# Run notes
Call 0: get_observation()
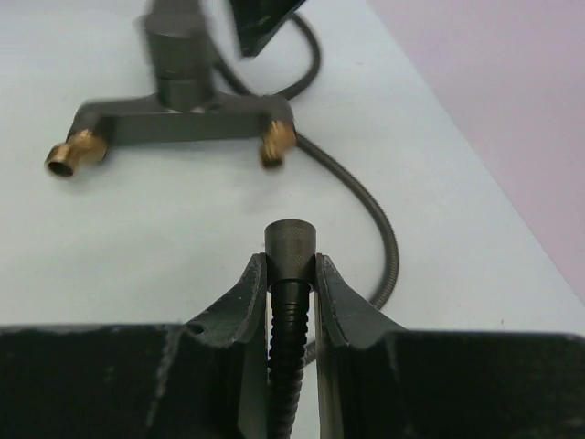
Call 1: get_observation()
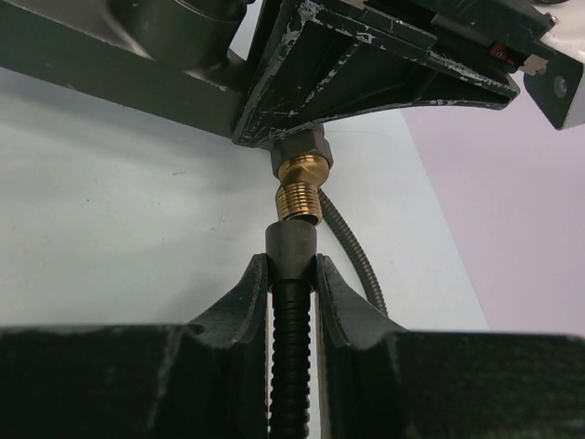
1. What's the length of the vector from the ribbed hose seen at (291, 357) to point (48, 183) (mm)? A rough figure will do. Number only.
138
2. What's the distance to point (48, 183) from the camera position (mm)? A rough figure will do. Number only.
164
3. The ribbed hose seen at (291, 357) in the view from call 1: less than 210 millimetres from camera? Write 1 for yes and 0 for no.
1
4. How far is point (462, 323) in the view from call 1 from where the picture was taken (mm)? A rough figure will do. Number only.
469
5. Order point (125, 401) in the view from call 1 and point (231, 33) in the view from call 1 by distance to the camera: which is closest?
point (125, 401) in the view from call 1
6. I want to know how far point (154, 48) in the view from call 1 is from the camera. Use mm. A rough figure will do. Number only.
136
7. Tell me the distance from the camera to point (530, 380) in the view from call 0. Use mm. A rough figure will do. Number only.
31
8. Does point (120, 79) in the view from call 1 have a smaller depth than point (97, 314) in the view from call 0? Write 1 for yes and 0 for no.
1
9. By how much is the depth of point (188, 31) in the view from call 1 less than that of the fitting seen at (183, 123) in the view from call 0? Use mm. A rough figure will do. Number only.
154
